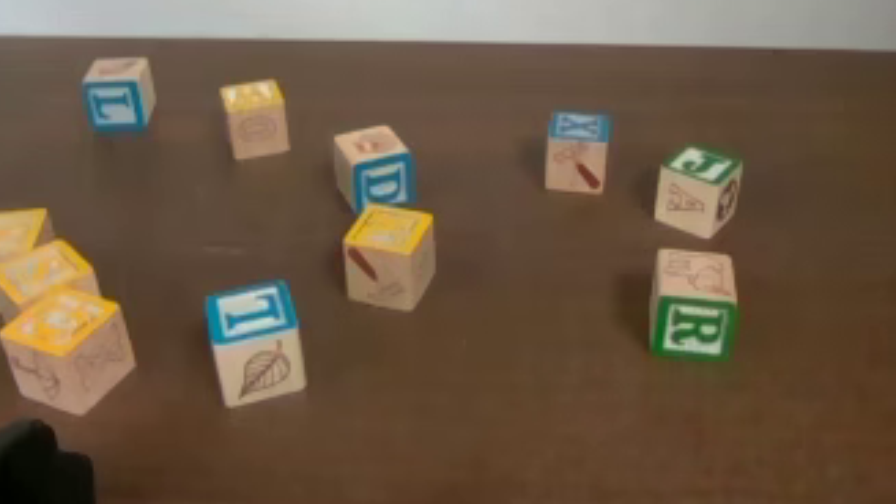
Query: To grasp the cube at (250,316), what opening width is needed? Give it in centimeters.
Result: 2.9
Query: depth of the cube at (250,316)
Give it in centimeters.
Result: 32.3
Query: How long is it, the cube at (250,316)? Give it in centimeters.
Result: 4.2
